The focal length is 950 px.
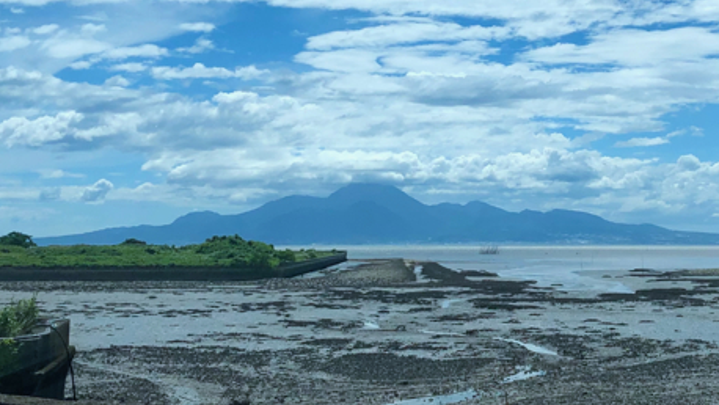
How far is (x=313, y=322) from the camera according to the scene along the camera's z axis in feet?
123

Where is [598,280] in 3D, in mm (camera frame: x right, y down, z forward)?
(19700, 6450, 76392)

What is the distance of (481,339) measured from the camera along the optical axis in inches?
1204

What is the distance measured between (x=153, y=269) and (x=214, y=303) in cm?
2445

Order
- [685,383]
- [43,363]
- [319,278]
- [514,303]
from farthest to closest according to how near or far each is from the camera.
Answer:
[319,278], [514,303], [685,383], [43,363]

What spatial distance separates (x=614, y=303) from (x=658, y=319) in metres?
9.35

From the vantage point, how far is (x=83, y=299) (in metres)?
52.0

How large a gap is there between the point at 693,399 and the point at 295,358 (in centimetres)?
1120

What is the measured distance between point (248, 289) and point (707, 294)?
2806cm

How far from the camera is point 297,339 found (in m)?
31.0

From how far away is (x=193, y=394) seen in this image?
1994 centimetres

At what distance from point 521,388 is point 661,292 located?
3833cm

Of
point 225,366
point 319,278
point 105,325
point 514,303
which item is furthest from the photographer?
point 319,278

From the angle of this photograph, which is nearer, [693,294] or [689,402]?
[689,402]

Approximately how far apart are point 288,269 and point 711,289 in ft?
112

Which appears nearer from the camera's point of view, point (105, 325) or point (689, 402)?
point (689, 402)

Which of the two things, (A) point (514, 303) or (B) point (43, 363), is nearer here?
(B) point (43, 363)

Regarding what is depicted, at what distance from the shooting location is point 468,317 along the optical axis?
1546 inches

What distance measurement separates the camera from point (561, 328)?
34.2 metres

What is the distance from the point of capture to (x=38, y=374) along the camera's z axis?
56.0 ft

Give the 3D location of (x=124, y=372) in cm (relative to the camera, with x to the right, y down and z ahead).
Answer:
(-539, 399, 2336)

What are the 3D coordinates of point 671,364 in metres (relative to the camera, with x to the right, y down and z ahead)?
(8.05, 4.23, 23.83)

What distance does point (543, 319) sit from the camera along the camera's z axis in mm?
38365
